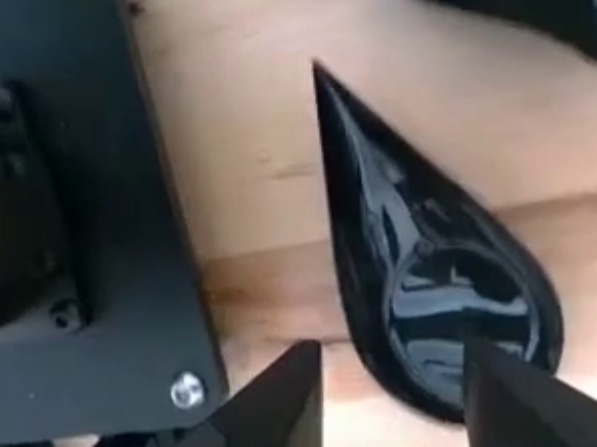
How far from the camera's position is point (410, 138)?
16.1 cm

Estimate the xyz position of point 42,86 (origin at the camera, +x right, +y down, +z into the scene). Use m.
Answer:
(-0.059, -0.032, 0.157)

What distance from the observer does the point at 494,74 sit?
0.501ft

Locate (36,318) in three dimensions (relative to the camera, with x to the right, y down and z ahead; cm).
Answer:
(-6.5, 2.4, 16.4)

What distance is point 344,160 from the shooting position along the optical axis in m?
0.153

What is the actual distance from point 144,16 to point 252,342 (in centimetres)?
9.3

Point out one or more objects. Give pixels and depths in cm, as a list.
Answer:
- teardrop plate (438,266): 15.3 cm

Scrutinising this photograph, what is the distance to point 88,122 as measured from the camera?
157mm

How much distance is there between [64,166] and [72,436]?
7.3 centimetres

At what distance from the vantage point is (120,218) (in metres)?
0.160

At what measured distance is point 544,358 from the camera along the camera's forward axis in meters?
0.152

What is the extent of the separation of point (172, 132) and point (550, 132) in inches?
3.84

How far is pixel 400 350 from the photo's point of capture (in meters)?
0.160

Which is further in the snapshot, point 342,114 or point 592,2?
point 342,114

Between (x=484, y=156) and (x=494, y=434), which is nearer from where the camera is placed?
(x=494, y=434)

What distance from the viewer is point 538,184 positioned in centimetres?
15.5

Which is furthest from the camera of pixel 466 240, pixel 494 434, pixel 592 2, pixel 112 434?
pixel 112 434
